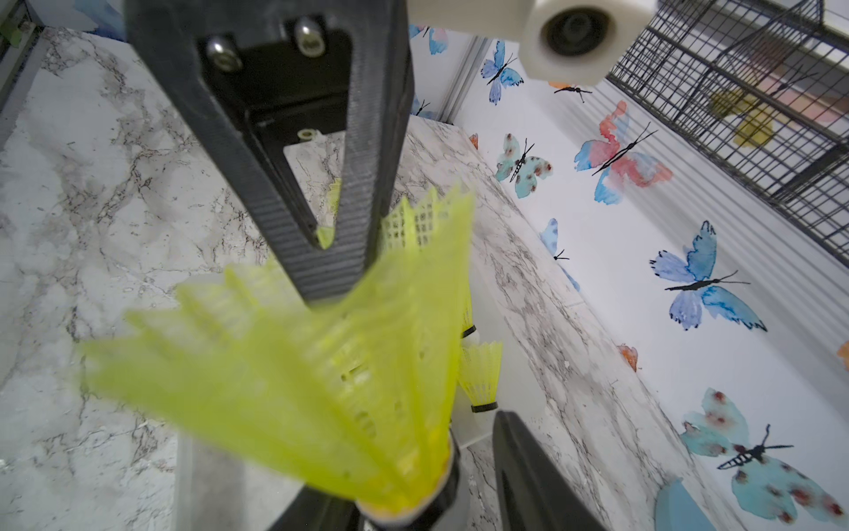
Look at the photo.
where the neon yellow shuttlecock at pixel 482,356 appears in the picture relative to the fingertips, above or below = above
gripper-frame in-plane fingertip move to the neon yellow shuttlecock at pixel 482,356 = right 5 cm, down 12 cm
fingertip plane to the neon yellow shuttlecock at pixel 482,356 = 16 cm
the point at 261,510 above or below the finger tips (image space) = below
